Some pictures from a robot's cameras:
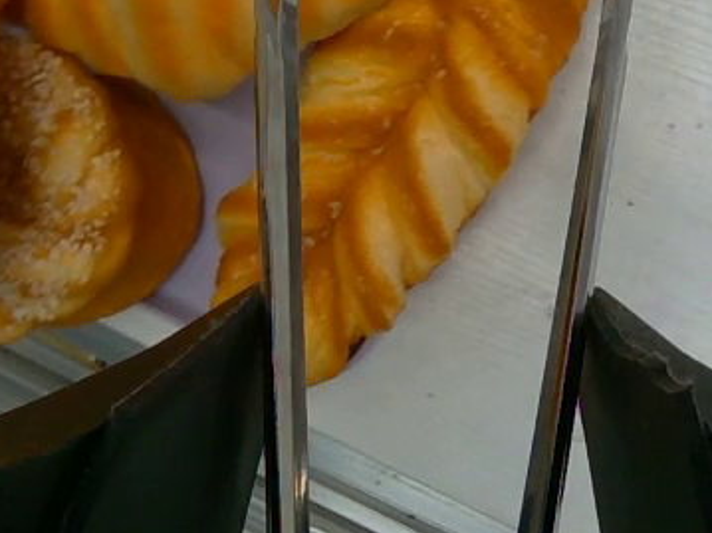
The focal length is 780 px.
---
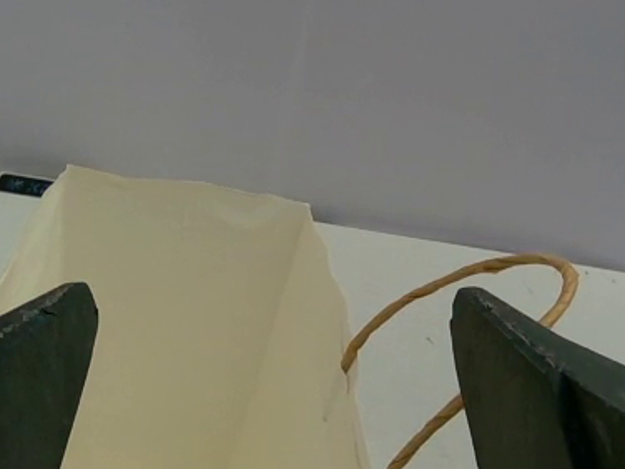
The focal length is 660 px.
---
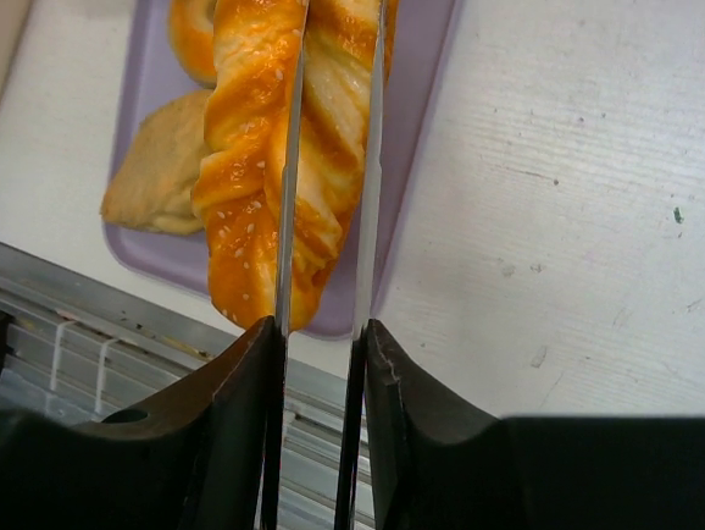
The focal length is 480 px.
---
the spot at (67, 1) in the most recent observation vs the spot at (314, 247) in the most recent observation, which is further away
the spot at (67, 1) in the most recent observation
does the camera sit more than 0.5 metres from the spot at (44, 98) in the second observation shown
yep
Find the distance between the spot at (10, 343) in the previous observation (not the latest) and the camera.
It's 0.107 metres away.
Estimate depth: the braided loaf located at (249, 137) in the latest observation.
About 0.205 metres from the camera.
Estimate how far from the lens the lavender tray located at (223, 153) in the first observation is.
0.354 metres.
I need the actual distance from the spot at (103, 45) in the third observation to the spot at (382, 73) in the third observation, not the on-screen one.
Straight line: 0.275 metres.
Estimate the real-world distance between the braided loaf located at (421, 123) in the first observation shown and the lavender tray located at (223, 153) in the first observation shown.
roughly 0.114 metres
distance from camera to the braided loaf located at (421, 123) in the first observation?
I'd say 0.274 metres.
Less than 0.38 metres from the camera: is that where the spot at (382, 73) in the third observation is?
yep
